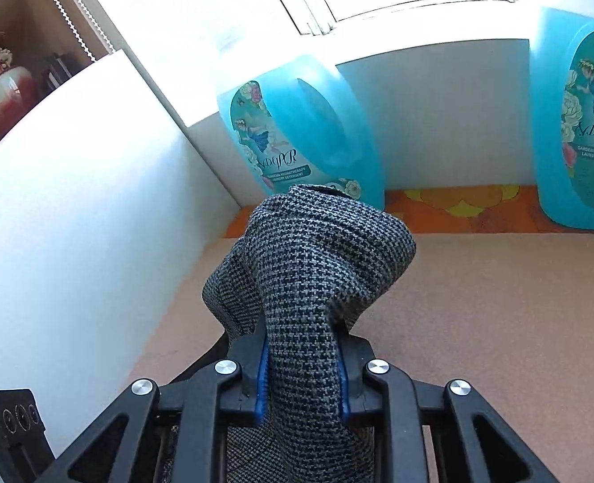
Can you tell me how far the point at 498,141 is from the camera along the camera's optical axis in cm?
23.0

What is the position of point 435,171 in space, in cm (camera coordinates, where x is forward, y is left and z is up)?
(30.5, -17.2, 8.8)

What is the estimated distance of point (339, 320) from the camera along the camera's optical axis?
8.9 centimetres

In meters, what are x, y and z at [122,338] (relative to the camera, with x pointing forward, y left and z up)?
(0.348, 0.272, -0.150)

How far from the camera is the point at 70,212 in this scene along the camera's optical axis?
285mm

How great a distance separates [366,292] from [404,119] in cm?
25.5

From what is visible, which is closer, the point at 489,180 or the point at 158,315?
the point at 489,180

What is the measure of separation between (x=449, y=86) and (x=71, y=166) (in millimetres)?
478

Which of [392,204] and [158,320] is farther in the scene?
[158,320]

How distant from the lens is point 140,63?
0.332m

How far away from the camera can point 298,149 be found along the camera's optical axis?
280mm

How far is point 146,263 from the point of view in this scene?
392 mm

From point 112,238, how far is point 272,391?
14.92 inches

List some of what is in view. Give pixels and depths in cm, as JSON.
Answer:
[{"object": "pants", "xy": [313, 266], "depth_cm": 9.0}, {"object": "orange patterned strip", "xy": [464, 208], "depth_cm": 27.9}, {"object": "white wall", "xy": [72, 213], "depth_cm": 28.8}]

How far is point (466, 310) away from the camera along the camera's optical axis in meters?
0.202

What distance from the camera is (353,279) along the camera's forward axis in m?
0.092

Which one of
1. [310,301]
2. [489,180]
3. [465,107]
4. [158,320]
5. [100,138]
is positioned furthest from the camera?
[158,320]

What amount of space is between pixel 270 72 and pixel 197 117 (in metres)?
0.267
